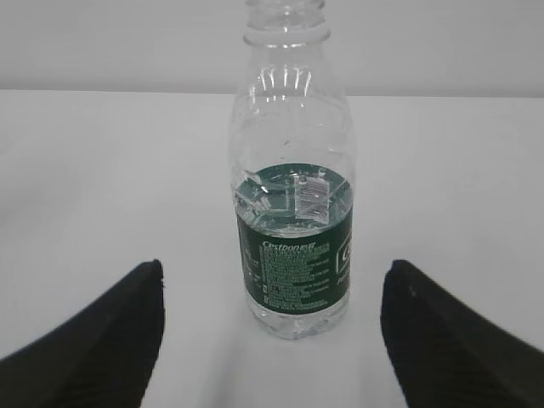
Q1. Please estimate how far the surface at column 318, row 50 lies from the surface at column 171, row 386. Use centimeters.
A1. approximately 37.7 cm

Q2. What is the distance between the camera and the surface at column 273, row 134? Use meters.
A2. approximately 0.171 m

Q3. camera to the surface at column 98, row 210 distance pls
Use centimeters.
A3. approximately 33.4 cm

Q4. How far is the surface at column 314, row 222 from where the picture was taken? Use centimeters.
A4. approximately 18.4 cm

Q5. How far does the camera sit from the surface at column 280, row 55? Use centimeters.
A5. approximately 15.8 cm

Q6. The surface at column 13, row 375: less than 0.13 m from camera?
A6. yes

